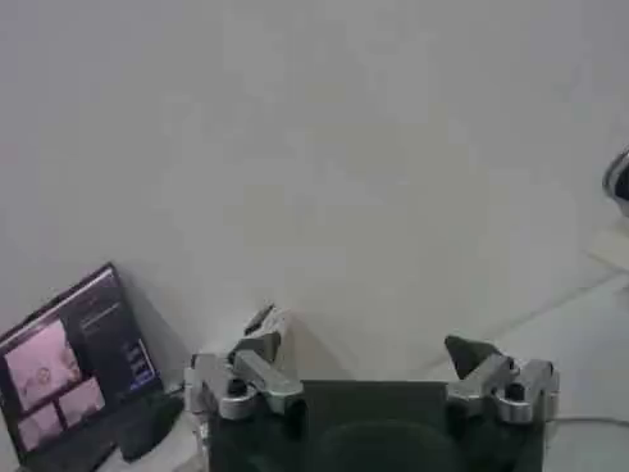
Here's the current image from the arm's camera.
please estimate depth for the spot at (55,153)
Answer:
approximately 31.1 inches
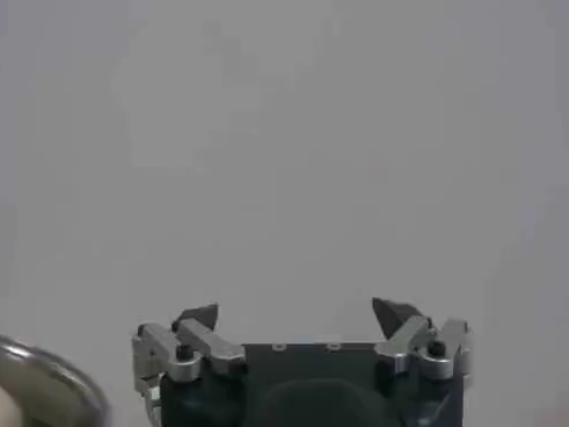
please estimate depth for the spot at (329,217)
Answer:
approximately 20.7 inches
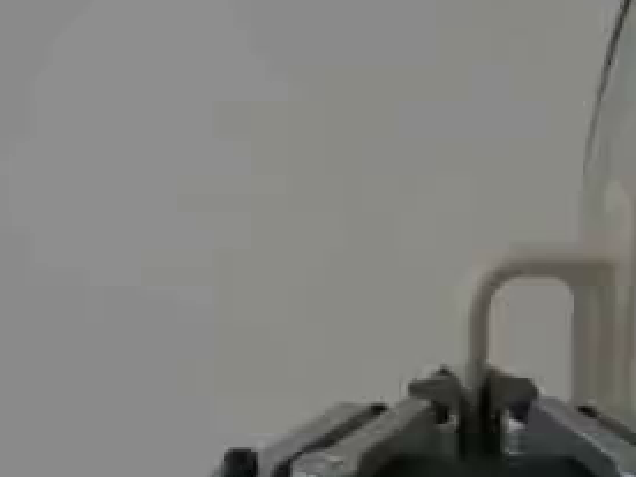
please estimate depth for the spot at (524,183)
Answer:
approximately 20.8 inches
